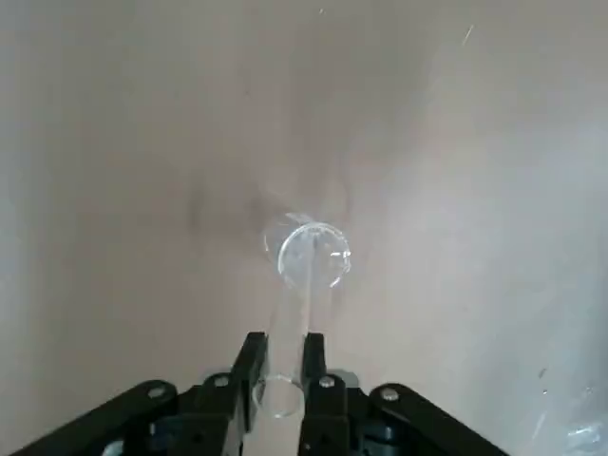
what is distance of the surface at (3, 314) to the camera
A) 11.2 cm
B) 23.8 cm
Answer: B)
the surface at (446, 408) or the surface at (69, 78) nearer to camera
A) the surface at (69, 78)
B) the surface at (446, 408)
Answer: A)
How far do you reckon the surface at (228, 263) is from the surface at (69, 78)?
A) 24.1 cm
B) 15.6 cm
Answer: B)
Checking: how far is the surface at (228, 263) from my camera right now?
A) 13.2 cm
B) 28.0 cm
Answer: B)
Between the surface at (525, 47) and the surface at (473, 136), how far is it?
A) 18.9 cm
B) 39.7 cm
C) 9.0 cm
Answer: C)
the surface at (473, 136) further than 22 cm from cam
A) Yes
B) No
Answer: A)
